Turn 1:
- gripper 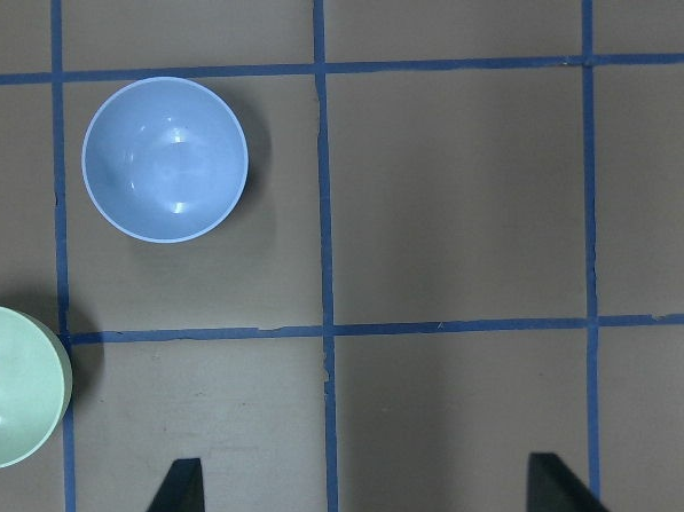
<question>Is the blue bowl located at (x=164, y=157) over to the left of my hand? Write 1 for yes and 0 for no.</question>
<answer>1</answer>
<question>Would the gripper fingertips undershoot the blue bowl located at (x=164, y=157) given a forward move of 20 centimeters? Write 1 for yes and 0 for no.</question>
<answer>1</answer>
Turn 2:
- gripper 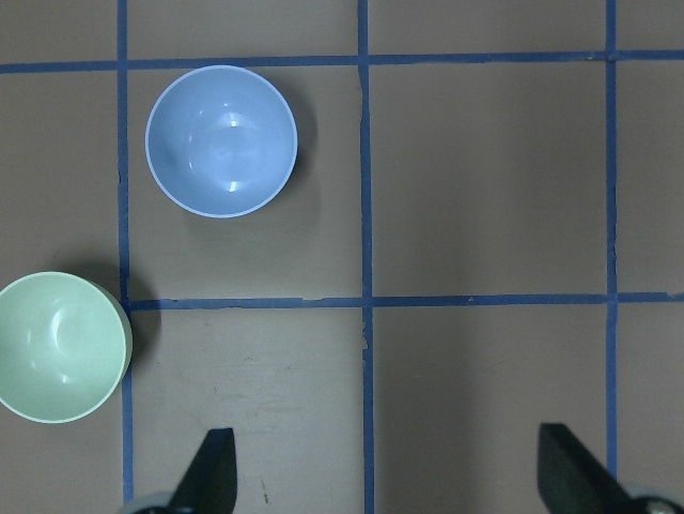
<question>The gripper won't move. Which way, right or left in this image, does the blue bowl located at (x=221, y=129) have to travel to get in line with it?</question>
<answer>right</answer>
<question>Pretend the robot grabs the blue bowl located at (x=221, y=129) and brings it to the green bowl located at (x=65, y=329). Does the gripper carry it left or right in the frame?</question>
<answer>left</answer>
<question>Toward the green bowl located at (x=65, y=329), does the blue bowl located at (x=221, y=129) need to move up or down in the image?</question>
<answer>down</answer>
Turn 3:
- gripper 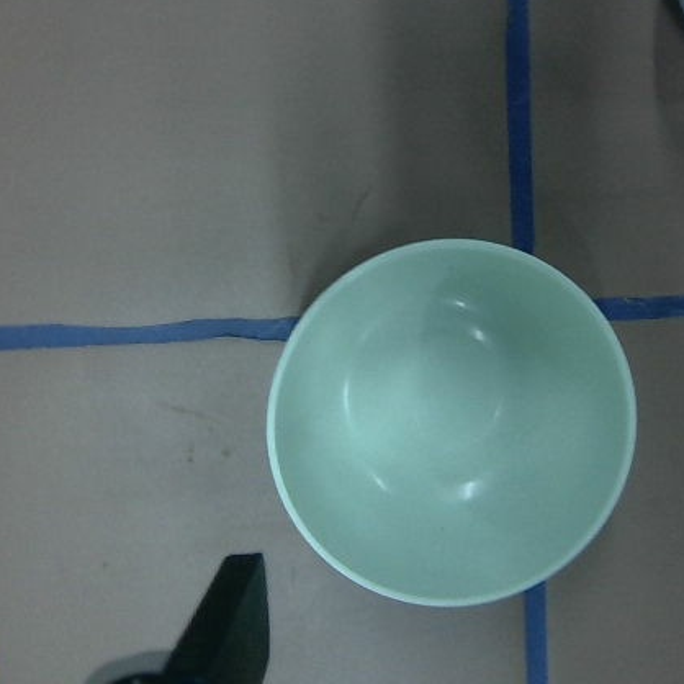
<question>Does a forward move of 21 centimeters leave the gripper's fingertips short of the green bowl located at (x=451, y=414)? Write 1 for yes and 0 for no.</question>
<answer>0</answer>
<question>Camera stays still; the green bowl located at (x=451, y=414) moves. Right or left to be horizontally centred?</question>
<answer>left</answer>
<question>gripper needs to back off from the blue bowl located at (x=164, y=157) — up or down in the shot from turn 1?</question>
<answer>down</answer>
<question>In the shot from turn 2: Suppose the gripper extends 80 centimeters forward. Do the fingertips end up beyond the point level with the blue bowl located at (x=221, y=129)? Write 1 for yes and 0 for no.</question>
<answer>1</answer>
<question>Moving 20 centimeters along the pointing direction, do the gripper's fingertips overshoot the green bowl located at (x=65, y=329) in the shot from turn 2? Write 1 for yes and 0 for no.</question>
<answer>0</answer>
